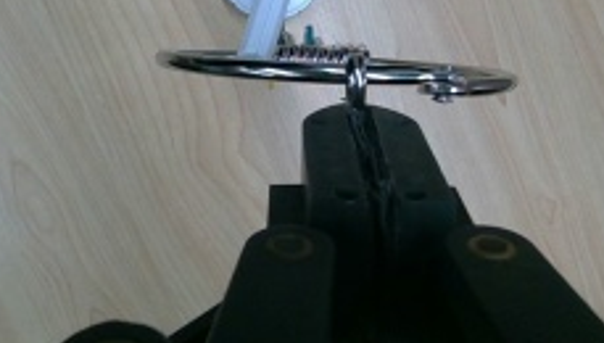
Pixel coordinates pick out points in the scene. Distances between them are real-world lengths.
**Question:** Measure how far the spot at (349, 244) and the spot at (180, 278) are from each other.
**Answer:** 28.2 centimeters

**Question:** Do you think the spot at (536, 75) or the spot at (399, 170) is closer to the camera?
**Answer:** The spot at (399, 170)

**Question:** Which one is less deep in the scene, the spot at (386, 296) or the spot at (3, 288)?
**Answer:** The spot at (386, 296)

